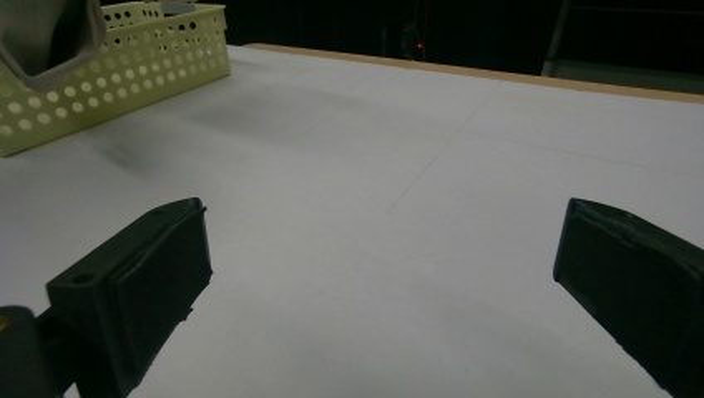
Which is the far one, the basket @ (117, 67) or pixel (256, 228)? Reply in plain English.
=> The basket @ (117, 67) is deeper.
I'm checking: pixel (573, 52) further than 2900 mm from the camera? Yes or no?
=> no
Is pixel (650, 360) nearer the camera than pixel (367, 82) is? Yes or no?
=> yes
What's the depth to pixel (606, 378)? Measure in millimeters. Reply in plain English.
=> Approximately 138 mm.
